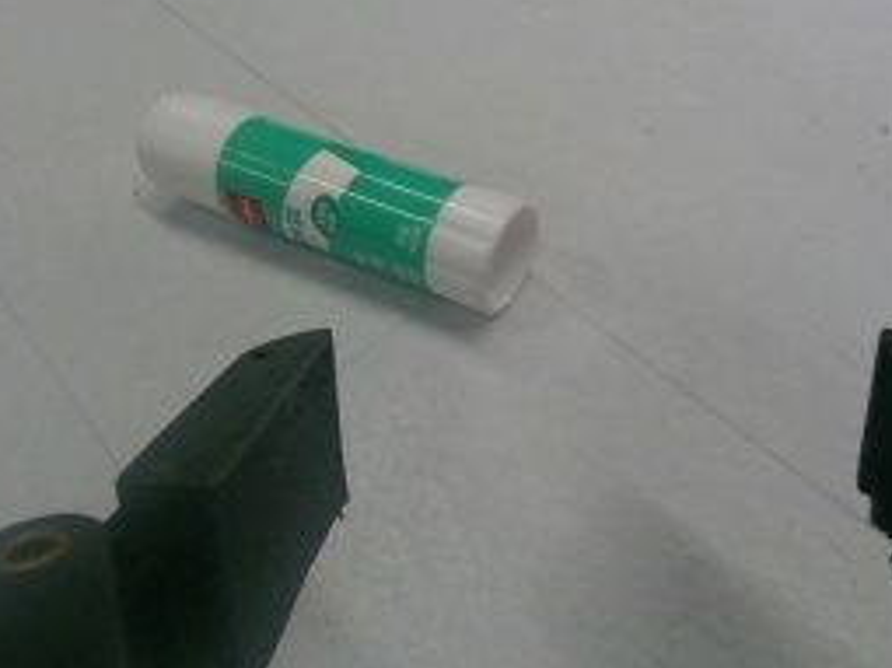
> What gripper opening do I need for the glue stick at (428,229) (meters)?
0.023 meters
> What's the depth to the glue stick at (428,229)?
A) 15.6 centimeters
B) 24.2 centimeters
A
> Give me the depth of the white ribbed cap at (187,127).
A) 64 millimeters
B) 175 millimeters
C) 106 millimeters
B
